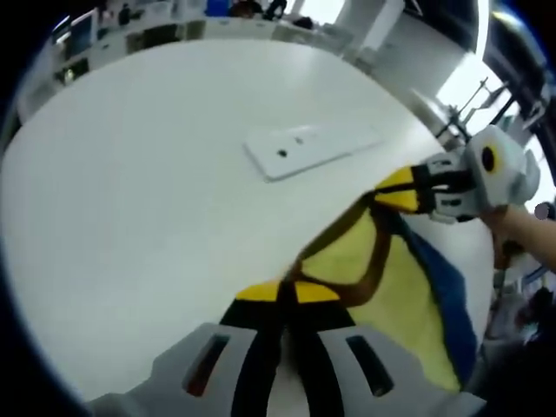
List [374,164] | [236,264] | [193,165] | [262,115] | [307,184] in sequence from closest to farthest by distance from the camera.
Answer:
[236,264] → [193,165] → [307,184] → [262,115] → [374,164]

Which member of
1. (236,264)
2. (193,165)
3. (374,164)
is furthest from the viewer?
(374,164)

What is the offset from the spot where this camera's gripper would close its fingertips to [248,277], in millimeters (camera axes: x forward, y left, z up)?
(0, 24, -3)

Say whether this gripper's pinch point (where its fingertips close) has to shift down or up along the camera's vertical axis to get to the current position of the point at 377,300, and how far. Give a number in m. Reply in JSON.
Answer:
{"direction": "down", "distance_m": 0.037}

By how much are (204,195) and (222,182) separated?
20 mm

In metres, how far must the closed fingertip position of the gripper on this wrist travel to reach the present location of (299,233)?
0.042

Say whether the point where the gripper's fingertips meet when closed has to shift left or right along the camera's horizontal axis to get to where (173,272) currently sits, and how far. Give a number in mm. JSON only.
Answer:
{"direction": "left", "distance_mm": 77}

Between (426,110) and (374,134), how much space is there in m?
2.045

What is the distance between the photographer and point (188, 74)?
0.238m

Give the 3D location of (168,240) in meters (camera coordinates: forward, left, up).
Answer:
(0.118, 0.088, -0.028)

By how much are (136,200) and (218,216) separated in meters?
0.078

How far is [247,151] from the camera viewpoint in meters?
0.182

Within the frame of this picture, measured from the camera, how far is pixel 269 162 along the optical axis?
0.601ft

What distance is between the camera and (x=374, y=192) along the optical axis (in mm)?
187

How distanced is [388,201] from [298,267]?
0.116 m

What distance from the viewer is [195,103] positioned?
20.0 cm

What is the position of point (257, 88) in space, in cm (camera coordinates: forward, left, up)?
(25.8, 4.5, 18.8)

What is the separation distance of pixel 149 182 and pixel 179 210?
0.044 metres

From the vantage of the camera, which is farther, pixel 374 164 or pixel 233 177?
pixel 374 164

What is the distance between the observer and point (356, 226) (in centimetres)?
17.4

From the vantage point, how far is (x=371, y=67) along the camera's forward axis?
219.8cm

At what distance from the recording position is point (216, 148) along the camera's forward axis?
0.173 m

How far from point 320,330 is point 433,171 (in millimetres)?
195

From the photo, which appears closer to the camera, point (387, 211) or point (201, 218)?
point (201, 218)

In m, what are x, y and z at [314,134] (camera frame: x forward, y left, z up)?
(0.232, -0.040, 0.092)

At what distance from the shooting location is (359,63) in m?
2.258

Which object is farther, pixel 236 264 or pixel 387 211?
pixel 387 211
